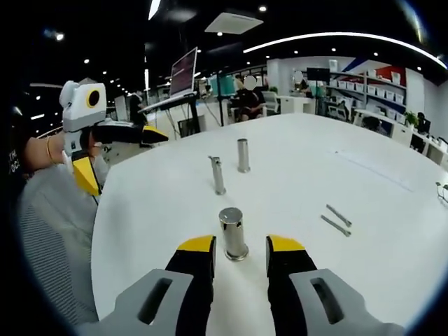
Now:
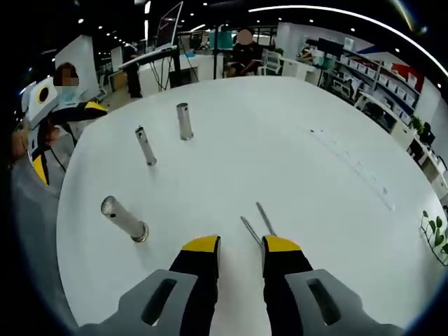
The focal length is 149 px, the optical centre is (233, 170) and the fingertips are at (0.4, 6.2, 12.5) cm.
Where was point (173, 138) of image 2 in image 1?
[231, 172]
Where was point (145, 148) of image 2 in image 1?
[217, 176]
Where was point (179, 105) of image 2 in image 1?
[240, 140]
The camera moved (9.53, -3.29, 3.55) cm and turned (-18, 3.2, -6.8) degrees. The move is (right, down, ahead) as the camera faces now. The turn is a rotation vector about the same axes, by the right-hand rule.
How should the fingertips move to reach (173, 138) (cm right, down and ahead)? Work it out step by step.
Same point in image 1: (231, 172)
Lens distortion: too large to triangulate
Depth by eye: about 25.3 cm
Right of the camera: about -11.0 cm
Down from the camera: about -5.9 cm
Offset = (right, down, depth) - fingertips = (-11.0, -5.9, 25.3) - (0.4, 6.2, 12.5) = (-11.4, -12.1, 12.8) cm
Would closing now pinch that exact spot? no
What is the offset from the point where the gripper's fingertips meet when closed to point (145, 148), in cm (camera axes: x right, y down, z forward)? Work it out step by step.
Same point in image 1: (217, 176)
Lens distortion: too large to triangulate
Depth by eye: about 18.6 cm
Right of the camera: about -12.8 cm
Down from the camera: about -3.3 cm
Offset = (right, down, depth) - fingertips = (-12.8, -3.3, 18.6) - (0.4, 6.2, 12.5) = (-13.2, -9.5, 6.1) cm
Would closing now pinch that exact spot? no
